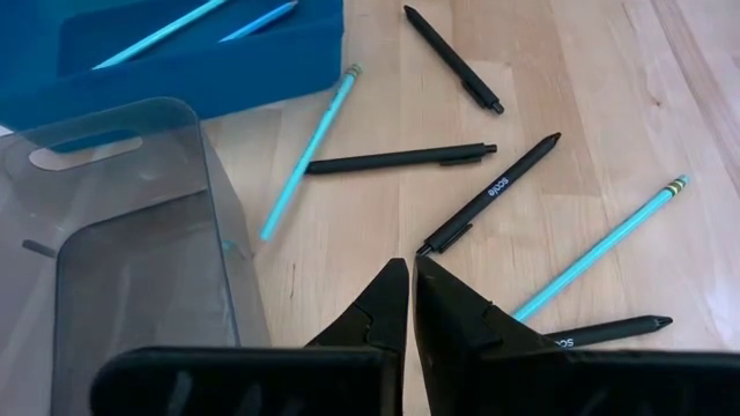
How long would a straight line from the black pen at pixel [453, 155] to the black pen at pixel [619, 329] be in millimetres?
about 149 mm
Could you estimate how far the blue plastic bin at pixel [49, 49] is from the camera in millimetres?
about 324 mm
